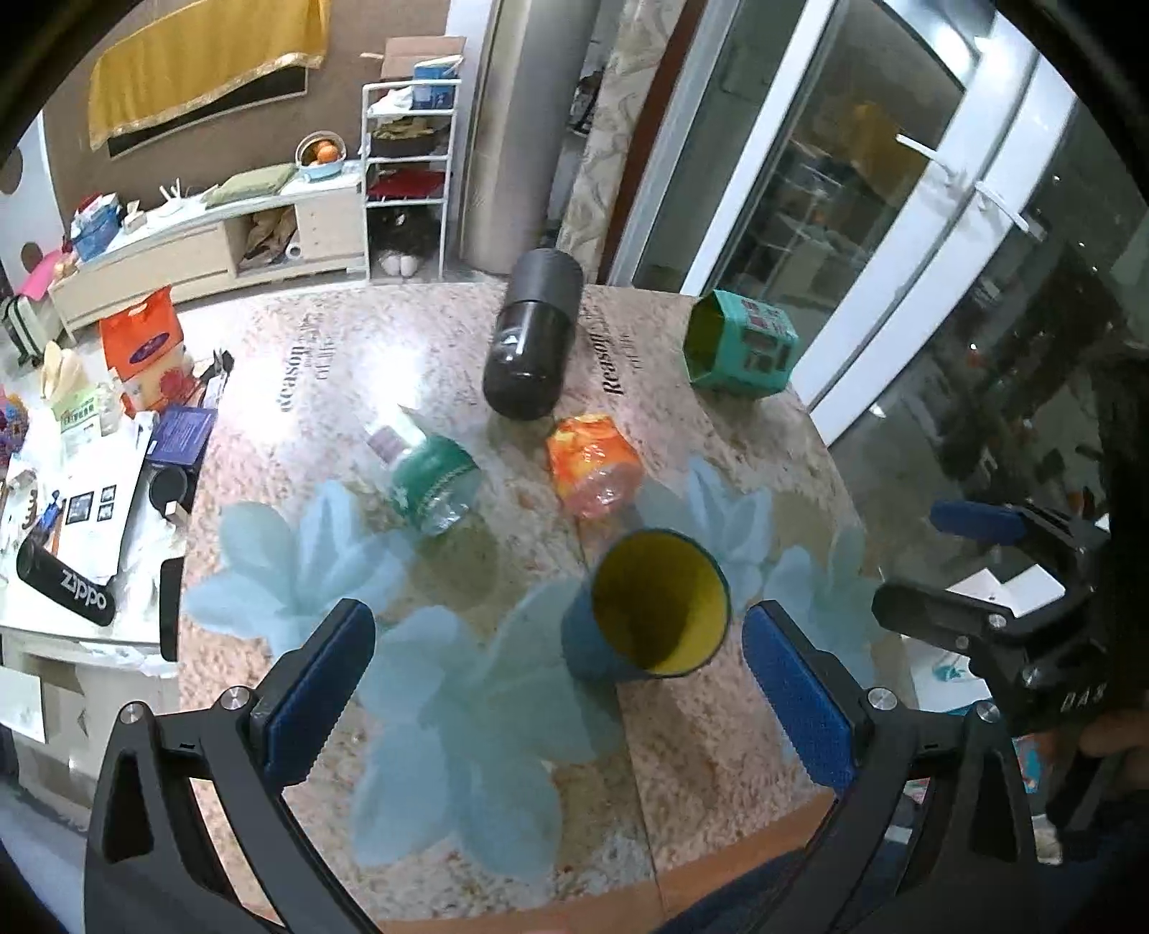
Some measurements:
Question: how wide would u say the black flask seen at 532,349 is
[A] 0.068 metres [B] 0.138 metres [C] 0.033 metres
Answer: A

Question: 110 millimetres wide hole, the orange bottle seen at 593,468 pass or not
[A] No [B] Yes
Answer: B

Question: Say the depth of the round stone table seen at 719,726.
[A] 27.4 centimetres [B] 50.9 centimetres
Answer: A

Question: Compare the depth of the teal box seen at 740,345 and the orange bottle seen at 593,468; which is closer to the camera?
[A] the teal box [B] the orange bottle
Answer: B

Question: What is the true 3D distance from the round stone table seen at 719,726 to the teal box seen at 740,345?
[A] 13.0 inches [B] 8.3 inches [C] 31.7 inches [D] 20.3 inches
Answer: A

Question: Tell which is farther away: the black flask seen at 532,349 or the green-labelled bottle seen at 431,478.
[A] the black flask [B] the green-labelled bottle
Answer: A

